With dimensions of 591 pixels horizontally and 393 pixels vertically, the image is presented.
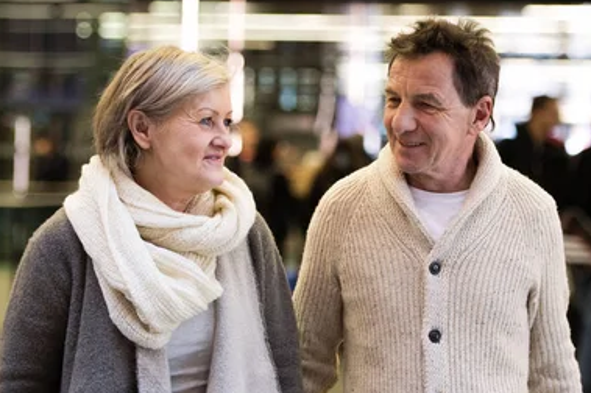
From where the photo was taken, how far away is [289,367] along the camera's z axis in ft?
9.39

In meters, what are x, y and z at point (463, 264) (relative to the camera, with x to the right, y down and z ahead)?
(0.32, 0.13, 2.91)

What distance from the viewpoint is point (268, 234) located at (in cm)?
293

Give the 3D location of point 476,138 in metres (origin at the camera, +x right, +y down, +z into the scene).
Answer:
(0.36, -0.12, 3.06)

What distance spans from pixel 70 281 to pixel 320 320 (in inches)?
23.9

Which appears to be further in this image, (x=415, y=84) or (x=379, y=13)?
(x=379, y=13)

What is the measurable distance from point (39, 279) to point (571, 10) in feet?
55.6

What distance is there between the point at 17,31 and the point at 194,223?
1168 cm

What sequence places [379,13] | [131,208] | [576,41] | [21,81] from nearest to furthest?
[131,208] < [21,81] < [379,13] < [576,41]

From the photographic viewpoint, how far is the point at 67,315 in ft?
8.70

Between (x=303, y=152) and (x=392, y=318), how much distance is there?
86.9ft

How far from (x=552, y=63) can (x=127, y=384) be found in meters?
26.3

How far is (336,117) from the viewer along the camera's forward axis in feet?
66.1

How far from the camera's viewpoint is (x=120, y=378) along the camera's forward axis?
103 inches

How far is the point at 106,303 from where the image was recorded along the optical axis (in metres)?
2.61

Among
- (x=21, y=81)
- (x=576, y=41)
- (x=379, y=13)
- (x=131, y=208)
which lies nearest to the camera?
(x=131, y=208)

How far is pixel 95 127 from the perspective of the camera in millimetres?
2805

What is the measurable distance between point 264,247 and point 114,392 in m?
0.44

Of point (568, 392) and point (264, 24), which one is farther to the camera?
point (264, 24)

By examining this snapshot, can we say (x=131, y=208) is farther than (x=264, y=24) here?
No

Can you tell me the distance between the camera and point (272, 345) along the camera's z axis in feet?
9.34

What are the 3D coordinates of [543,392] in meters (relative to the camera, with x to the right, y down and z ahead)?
(0.49, 0.39, 3.06)

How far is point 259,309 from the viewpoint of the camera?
2.82m
